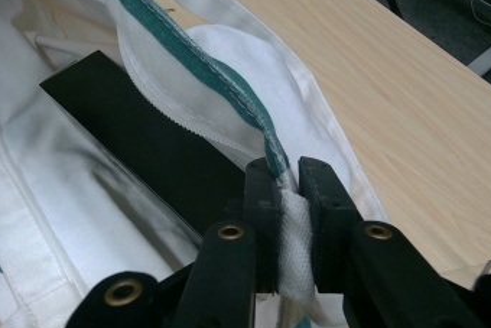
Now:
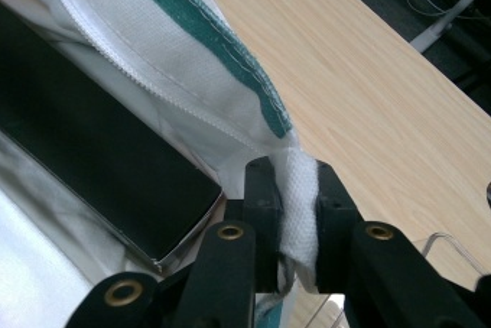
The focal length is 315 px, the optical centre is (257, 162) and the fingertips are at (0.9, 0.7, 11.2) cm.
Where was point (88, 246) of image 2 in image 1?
[181, 256]
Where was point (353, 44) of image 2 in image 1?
[410, 73]
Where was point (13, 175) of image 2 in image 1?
[124, 198]
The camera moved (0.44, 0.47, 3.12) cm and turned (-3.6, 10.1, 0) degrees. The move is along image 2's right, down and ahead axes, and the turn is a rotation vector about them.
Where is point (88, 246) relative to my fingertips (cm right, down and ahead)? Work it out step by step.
Match in image 1: (181, 256)
Lens distortion: small
Without the rotation = (181, 256) rotated by (3.6, -10.1, 0) degrees = (121, 240)
Disparity in x = 121 - 88 = 33 px
Pixels from centre = 121 - 257 = -136 px
Depth = (focal length * move right - pixels from centre * move ahead) / disparity = (315 * 0.44 - (-136) * 3.12) / 33 = (138.6 - (-424.32)) / 33 = 562.92 / 33 = 17.1 cm
Right of the camera = (x - centre x) * depth / focal length = (88 - 257) * 17.1 / 315 = -9.2 cm
Down from the camera = (y - centre y) * depth / focal length = (246 - 162) * 17.1 / 315 = 4.6 cm
From the fingertips = (right, down, depth) - fingertips = (-9.2, 4.6, 17.1) - (0.9, 0.7, 11.2) = (-10.1, 3.9, 5.9) cm
Between the fingers? no
